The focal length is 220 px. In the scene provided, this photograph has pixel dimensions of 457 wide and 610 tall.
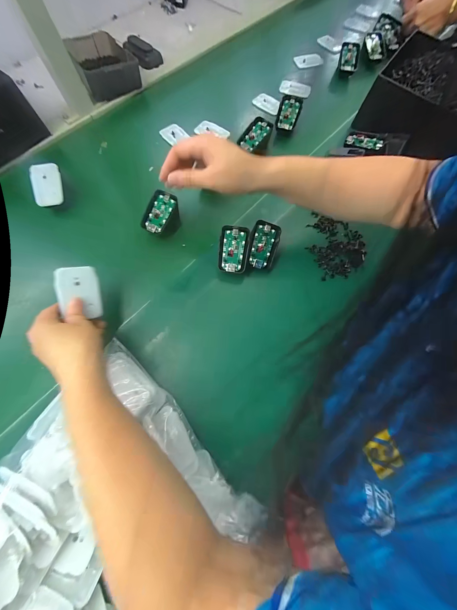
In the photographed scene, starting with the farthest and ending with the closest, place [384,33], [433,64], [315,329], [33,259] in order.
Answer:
[33,259]
[384,33]
[433,64]
[315,329]

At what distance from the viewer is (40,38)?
0.367m

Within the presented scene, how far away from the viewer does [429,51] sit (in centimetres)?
42.0

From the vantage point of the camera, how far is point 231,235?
1.107ft

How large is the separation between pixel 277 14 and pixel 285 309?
0.833 m

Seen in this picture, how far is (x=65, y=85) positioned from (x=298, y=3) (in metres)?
0.714

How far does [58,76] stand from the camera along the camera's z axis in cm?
41.4

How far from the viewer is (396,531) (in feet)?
0.435

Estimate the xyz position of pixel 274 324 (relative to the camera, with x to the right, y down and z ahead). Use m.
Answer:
(0.071, 0.030, 0.342)

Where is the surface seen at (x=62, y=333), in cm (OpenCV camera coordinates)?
(-16.2, 2.8, 21.5)

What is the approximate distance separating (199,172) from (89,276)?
191 mm

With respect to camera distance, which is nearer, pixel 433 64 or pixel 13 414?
pixel 433 64

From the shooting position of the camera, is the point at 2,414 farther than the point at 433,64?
Yes

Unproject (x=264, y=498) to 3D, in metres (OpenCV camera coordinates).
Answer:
(0.038, 0.203, 0.232)

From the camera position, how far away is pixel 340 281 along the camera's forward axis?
0.352 meters

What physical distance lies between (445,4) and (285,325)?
33.62 inches

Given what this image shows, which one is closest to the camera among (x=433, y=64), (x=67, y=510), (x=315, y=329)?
(x=67, y=510)

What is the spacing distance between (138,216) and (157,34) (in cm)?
46.6

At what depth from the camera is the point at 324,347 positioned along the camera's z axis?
0.312 m

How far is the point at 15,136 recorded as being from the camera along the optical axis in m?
0.402

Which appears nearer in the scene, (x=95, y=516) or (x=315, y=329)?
(x=95, y=516)

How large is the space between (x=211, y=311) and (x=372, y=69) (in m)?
0.746

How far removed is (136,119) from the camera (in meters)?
0.537
